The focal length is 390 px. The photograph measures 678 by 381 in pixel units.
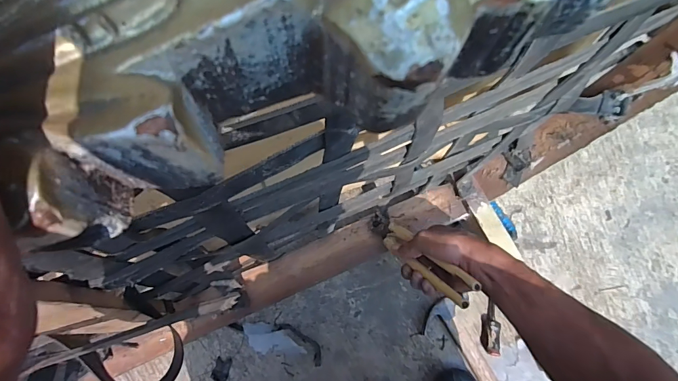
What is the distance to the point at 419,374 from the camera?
64.0 centimetres

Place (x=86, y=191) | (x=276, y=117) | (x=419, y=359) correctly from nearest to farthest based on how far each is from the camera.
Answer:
(x=86, y=191)
(x=276, y=117)
(x=419, y=359)

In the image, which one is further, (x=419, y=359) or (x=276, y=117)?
(x=419, y=359)

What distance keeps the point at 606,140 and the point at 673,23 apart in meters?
0.386

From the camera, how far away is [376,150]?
14.44 inches

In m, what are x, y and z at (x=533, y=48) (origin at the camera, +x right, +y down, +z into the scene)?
(0.153, -0.113, 0.319)

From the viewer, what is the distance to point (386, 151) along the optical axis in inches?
15.18

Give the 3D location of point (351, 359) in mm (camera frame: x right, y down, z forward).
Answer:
(20, 279, 645)

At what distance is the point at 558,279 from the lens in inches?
27.27

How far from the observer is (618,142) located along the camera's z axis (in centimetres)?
76.9

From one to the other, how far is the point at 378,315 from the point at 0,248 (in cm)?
66.5

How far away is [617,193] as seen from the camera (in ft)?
2.410

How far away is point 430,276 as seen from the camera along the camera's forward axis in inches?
19.82

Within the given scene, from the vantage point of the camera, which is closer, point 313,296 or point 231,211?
point 231,211

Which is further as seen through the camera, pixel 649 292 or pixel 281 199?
pixel 649 292

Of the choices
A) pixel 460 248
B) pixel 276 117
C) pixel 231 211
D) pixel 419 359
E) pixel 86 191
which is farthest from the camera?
pixel 419 359

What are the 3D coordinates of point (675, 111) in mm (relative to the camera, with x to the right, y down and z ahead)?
(648, -152, 787)

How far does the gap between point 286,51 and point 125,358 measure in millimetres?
666

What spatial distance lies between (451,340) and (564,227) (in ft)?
0.953

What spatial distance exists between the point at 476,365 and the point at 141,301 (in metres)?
0.510

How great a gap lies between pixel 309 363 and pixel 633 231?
610 mm

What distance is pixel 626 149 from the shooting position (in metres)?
0.763

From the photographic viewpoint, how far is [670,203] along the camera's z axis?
731 mm
